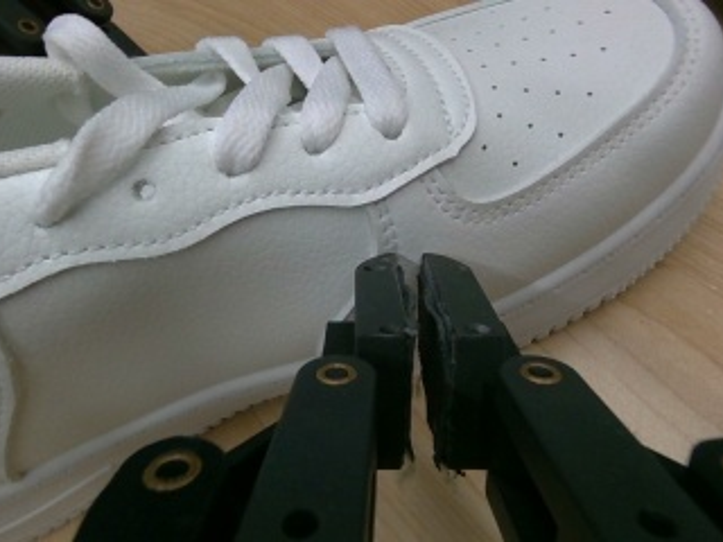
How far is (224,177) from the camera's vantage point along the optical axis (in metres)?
0.09

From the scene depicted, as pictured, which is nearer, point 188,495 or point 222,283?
point 188,495

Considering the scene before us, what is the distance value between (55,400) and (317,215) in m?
0.06

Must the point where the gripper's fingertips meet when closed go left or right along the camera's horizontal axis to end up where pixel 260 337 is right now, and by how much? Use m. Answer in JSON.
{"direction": "left", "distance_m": 0.033}

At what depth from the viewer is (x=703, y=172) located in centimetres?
12.1

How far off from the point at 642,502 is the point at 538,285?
71mm

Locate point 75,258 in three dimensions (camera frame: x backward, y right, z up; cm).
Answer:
(-8.4, -4.9, 0.2)

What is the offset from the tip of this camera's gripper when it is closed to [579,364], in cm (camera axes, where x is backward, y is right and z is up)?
(-2.0, 4.8, -1.9)

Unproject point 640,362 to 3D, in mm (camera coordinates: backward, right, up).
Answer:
(-129, 75, -24)

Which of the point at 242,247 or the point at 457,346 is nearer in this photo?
the point at 457,346

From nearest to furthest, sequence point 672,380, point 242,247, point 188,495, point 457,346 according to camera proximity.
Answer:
point 188,495
point 457,346
point 242,247
point 672,380

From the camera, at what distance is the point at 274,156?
95 mm

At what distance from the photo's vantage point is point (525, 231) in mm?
107

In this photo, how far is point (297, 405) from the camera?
63mm

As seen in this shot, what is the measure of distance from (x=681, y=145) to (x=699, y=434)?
0.07m

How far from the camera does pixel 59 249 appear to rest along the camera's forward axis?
3.30 inches

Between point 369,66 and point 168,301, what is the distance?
6.4cm

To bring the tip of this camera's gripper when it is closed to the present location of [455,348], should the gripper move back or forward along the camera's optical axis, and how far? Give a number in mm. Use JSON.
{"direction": "back", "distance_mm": 40}

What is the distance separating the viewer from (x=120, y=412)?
0.10 m

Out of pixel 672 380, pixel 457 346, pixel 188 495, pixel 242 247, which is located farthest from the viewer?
pixel 672 380

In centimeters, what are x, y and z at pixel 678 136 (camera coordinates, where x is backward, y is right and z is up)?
(-12.7, 8.3, 3.5)

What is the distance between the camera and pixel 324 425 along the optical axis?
5.9cm

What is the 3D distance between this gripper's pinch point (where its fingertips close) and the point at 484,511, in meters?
0.06

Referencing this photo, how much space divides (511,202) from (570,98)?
3.0 centimetres

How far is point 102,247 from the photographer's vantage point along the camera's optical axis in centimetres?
8.5

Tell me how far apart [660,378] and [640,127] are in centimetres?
6.5

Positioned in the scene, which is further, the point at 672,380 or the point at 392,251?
the point at 672,380
